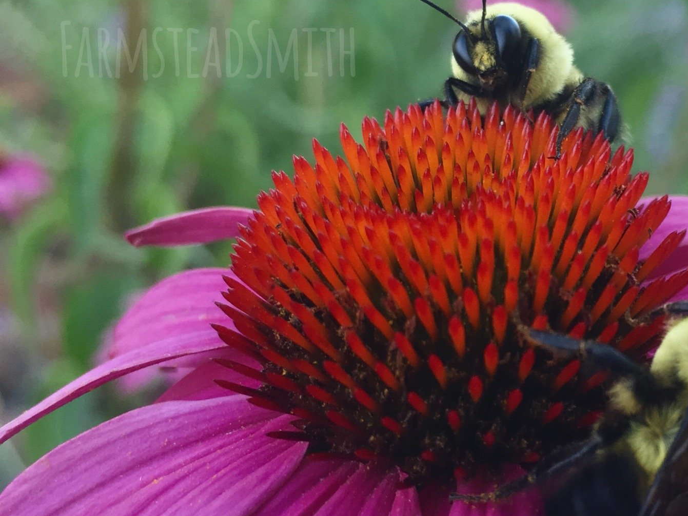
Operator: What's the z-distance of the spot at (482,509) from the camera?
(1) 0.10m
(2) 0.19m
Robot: (1) 0.10m
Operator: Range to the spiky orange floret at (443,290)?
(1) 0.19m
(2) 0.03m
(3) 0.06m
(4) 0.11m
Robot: (4) 0.11m
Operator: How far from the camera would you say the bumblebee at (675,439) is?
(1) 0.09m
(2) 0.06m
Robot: (1) 0.09m
